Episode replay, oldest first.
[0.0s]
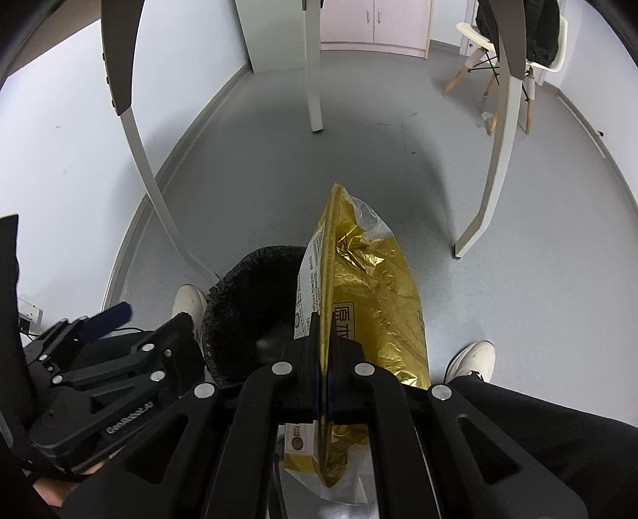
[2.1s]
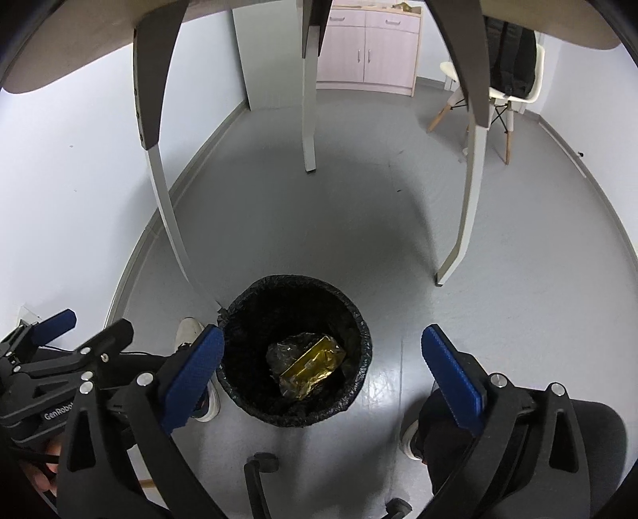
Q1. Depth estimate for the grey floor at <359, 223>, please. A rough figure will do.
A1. I'd estimate 822 mm.

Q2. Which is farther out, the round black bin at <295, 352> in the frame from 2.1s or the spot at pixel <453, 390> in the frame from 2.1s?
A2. It would be the round black bin at <295, 352> in the frame from 2.1s.

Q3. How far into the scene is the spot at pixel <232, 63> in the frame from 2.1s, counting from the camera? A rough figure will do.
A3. Depth: 1121 mm.

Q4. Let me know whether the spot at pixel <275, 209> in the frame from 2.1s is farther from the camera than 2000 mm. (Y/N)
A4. N

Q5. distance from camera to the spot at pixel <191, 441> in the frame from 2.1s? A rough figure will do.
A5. It's about 454 mm away.

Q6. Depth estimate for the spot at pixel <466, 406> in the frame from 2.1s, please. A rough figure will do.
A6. Maybe 66 mm.

